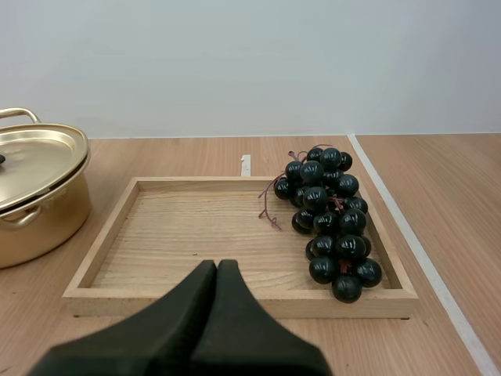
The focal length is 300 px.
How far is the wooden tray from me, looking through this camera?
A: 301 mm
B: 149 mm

A

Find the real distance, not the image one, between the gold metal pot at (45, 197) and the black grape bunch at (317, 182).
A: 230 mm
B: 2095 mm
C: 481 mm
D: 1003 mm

A

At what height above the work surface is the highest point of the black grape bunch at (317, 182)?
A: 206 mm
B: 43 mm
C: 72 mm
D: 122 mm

C

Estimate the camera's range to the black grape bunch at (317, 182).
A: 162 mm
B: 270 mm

B

